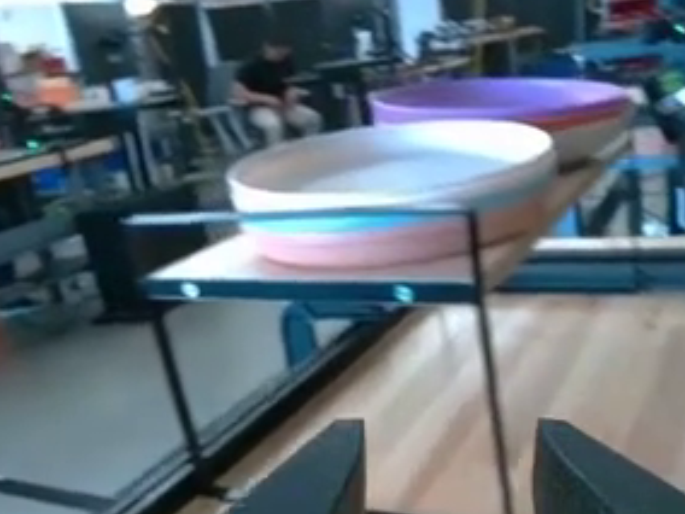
Looking at pixel (119, 61) and pixel (85, 220), the camera sits closer to pixel (85, 220).
Pixel (430, 331) and pixel (160, 83) differ in depth, and the closer of them is pixel (430, 331).
The range from the camera to pixel (80, 413) is 2.93 m.
The z-distance from the camera to pixel (63, 191) is 3.94 m.
